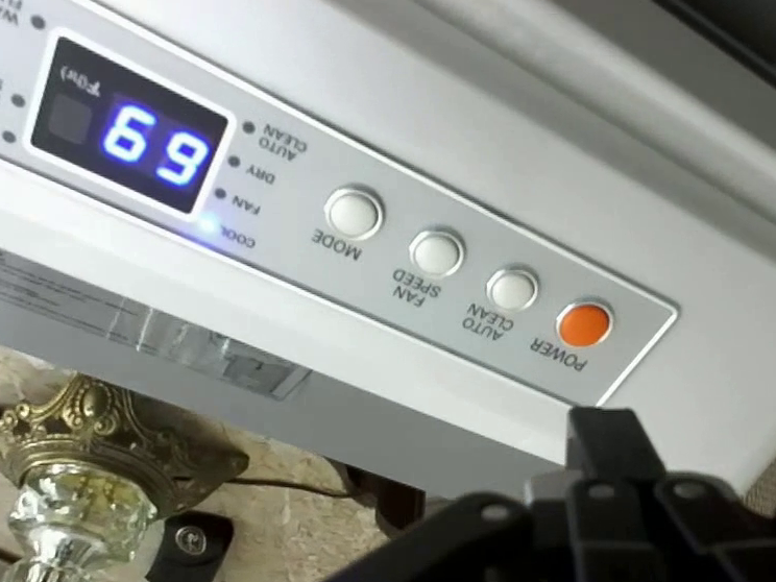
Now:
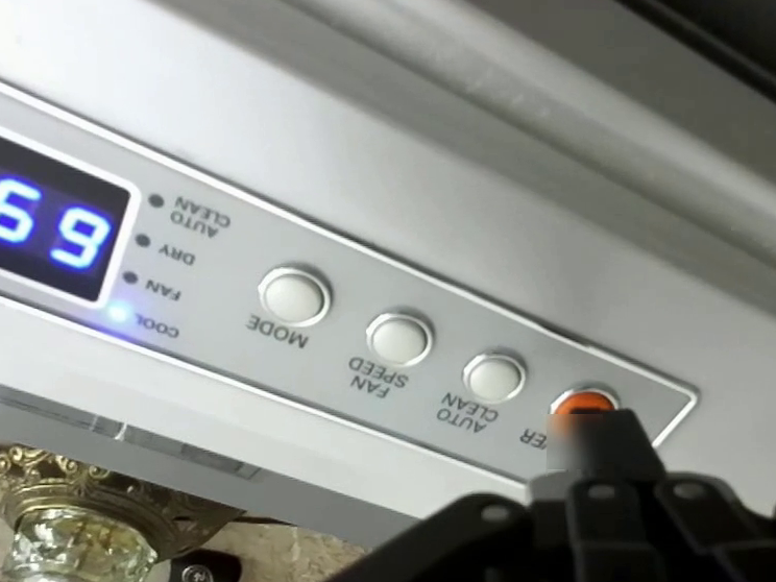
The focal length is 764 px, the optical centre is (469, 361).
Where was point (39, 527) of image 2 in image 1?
[43, 481]
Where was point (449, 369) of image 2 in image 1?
[475, 282]
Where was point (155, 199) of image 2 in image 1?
[248, 126]
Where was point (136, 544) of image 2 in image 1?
[137, 500]
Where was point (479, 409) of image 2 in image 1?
[498, 319]
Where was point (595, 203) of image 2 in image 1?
[600, 142]
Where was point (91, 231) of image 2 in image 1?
[192, 152]
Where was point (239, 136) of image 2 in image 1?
[321, 75]
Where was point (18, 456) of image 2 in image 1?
[25, 412]
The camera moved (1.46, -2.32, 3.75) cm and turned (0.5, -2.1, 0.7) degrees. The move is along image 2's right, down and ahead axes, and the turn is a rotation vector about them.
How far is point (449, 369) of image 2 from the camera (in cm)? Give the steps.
In image 1: (475, 282)
Lens distortion: small
Without the rotation = (475, 282) rotated by (-0.5, 2.1, -0.7) degrees = (502, 288)
Parallax in y = 288 − 369 = -81 px
Pixels from centre = 288 − 361 = -73 px
Depth = (focal length × move down − pixels from centre × move ahead) ÷ parallax = (764 × (-2.32) − (-73) × 3.75) ÷ (-81) = (-1772.48 − (-273.75)) ÷ (-81) = -1498.73 ÷ (-81) = 18.5 cm
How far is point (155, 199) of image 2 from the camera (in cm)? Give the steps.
In image 1: (248, 126)
Lens distortion: small
Without the rotation = (248, 126) rotated by (-0.5, 2.1, -0.7) degrees = (276, 138)
Parallax in x = 276 − 155 = 121 px
Pixels from centre = 276 − 469 = -193 px
Depth = (focal length × move right − pixels from centre × move ahead) ÷ parallax = (764 × 1.46 − (-193) × 3.75) ÷ 121 = (1115.44 − (-723.75)) ÷ 121 = 1839.19 ÷ 121 = 15.2 cm
